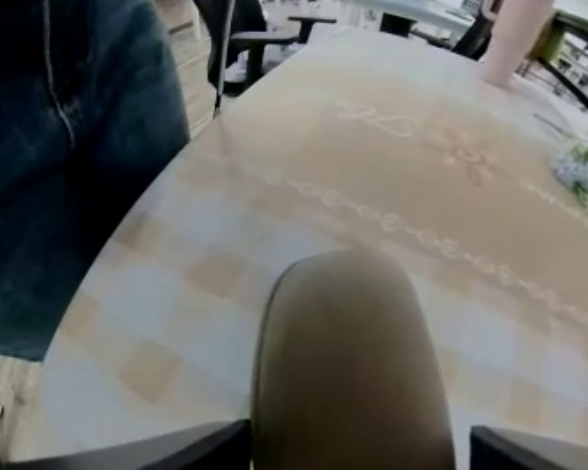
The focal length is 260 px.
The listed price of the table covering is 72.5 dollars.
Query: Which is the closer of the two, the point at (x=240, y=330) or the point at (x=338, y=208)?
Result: point at (x=240, y=330)
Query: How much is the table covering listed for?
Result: The table covering is listed at 72.5 dollars.
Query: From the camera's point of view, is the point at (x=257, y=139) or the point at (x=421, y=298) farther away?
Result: point at (x=257, y=139)
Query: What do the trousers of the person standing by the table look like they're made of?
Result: They look like they're made of dark blue denim.
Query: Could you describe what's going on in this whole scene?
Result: A rounded brown object sits between the dark gripper fingers, over a table with a pale checked and floral covering. A person in dark blue trousers stands to the left, and a pink object stands near the far edge of the table. Black chairs and other furniture can be seen in the background.
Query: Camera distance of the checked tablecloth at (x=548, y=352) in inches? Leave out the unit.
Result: 4.7
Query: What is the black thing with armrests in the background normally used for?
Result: Sitting on, usually at a desk
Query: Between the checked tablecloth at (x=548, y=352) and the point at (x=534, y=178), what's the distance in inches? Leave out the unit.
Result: 9.1
